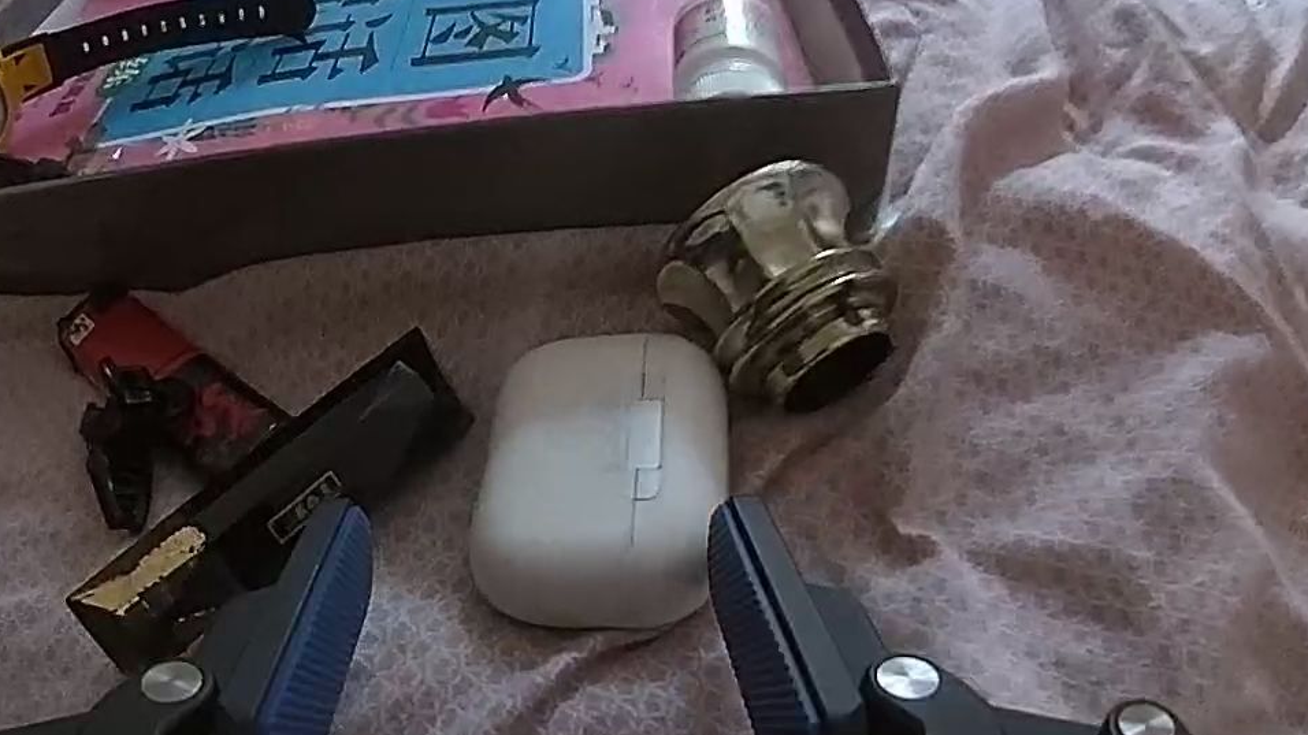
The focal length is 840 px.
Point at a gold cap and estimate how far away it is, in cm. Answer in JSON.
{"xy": [780, 288], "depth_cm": 14.1}
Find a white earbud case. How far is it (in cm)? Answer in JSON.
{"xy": [602, 493], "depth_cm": 13.3}
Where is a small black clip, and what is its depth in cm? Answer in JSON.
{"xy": [123, 445], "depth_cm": 15.9}
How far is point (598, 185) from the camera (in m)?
0.172
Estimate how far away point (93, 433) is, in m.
0.159
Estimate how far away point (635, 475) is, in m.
0.135
